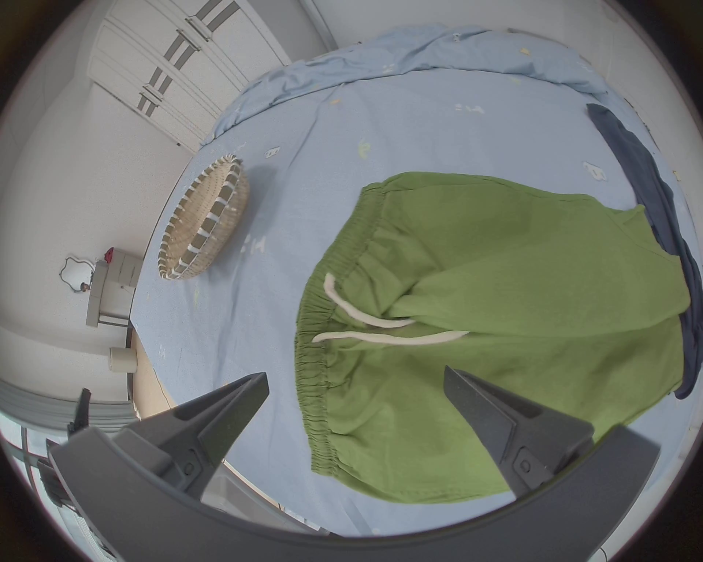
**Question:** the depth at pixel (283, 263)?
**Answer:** 254 millimeters

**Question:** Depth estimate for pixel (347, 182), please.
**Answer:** 253 millimeters

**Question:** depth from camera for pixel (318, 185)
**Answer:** 271 millimeters

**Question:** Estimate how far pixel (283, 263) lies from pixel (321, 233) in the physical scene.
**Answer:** 68 millimeters

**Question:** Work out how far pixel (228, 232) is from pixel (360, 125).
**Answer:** 295 millimeters

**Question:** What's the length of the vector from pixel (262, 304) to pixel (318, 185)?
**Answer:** 195 millimeters

